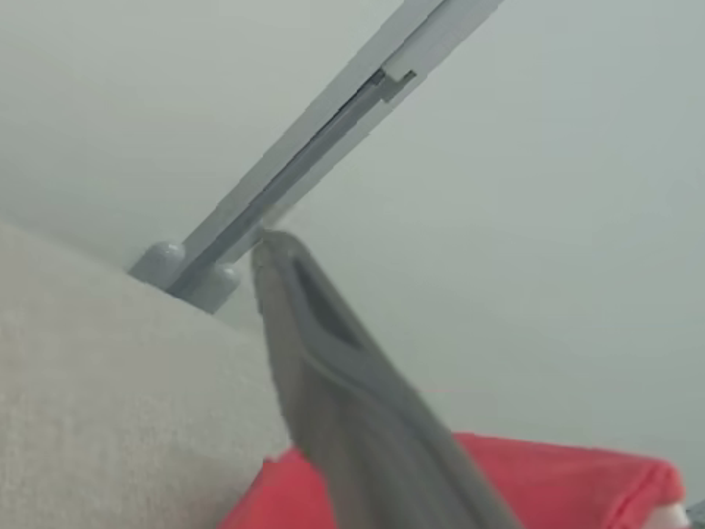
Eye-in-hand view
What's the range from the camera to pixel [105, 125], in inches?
22.9
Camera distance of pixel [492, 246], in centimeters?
87.4
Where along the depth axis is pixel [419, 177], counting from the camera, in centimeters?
75.9
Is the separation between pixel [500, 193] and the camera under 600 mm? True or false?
False.
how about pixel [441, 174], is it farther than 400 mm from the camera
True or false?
True.
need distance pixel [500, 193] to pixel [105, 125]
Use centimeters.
42.3
